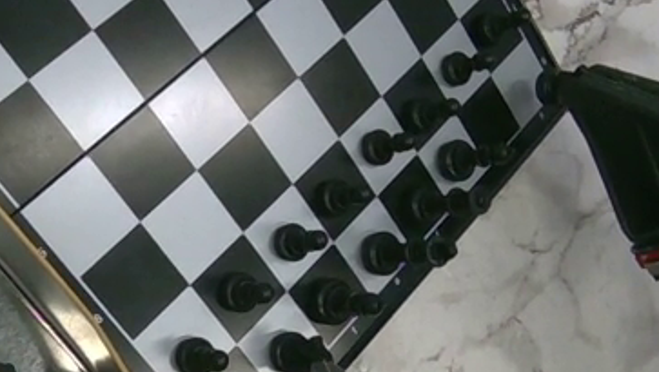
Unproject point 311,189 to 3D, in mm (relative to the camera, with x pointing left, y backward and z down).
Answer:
(9, -337, 2)

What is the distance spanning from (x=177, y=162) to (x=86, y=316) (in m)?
0.081

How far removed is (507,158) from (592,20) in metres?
0.125

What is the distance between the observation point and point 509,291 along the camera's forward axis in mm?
427

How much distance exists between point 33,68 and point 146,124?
0.151ft

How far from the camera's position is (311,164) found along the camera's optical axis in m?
0.338

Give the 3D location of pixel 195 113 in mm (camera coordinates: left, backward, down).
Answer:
(53, -307, -28)

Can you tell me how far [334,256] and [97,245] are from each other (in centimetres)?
10.7

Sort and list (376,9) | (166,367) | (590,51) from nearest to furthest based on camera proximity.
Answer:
(166,367) → (376,9) → (590,51)

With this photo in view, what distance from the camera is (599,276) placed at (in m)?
0.471

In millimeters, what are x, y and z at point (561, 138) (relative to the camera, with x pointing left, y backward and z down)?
(-124, -462, -24)

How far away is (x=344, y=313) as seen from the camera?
0.331 meters

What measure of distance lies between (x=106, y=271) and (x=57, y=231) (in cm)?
2.3

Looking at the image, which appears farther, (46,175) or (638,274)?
(638,274)

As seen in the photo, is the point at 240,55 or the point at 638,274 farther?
the point at 638,274

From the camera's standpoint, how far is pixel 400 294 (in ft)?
1.186

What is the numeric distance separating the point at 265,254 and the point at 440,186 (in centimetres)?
10.1

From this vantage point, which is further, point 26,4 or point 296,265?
point 296,265

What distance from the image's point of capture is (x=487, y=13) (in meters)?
0.404

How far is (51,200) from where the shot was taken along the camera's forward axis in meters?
0.269

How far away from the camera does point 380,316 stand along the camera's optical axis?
0.354m

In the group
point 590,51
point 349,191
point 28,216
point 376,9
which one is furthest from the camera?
point 590,51

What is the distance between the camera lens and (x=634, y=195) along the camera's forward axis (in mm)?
392
